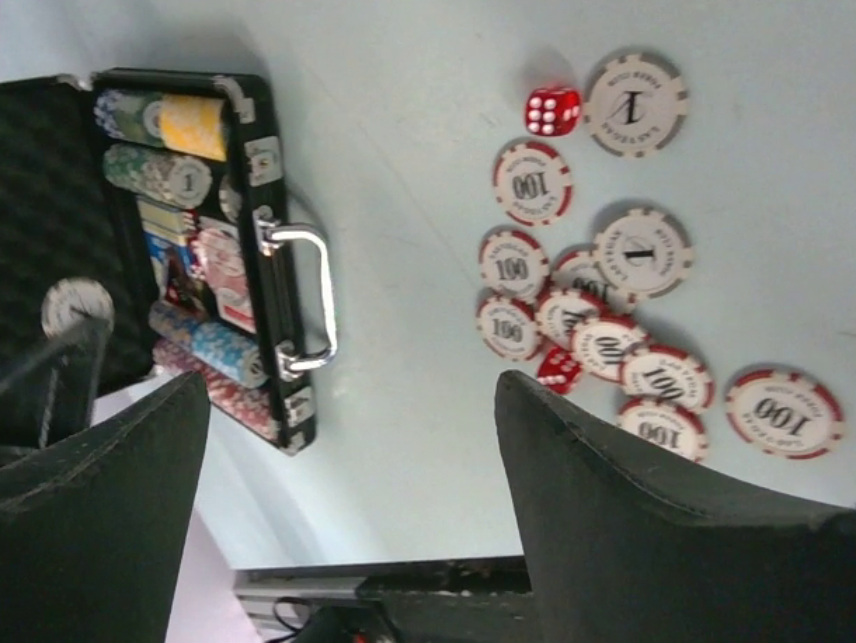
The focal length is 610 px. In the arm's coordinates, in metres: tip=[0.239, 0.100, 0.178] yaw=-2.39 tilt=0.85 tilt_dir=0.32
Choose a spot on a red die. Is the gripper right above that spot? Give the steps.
Red die: pixel (554, 103)
Where the gripper would land: (647, 194)
Offset right in the picture ≈ -0.039 m
Offset up in the picture ≈ 0.033 m
Picture right, in the arm's axes = (cos(yaw), sin(yaw)) = (cos(-2.39), sin(-2.39)) = (-0.731, -0.683)
Picture up, in the arm's axes = (-sin(yaw), cos(yaw)) = (0.683, -0.731)
Move = offset right * picture right + offset up * picture up = -0.039 * (-0.731, -0.683) + 0.033 * (0.683, -0.731) = (0.051, 0.003) m
New position = tip + move = (0.239, 0.100) + (0.051, 0.003) = (0.290, 0.103) m
Length of the move = sqrt(0.051^2 + 0.003^2) = 0.051 m
Lined up (within 0.02 m)? 0.051 >= 0.02, so no
